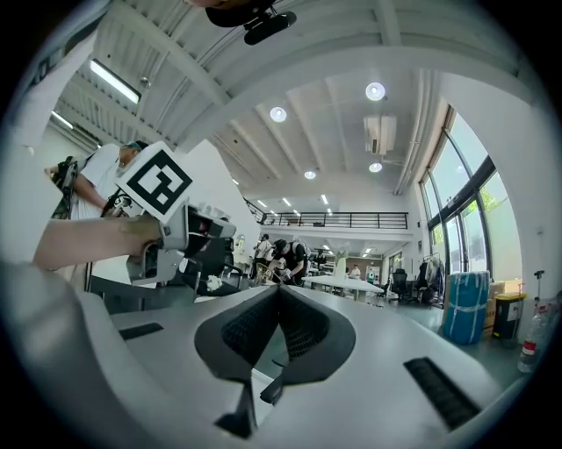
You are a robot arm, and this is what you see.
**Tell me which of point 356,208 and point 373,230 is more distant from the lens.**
point 356,208

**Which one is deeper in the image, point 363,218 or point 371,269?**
point 371,269

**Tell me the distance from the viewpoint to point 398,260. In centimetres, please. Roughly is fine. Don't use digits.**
four hundred sixty-nine centimetres

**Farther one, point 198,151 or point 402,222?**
point 402,222

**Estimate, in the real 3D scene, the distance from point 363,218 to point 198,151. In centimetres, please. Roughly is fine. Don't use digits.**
six hundred thirty-six centimetres

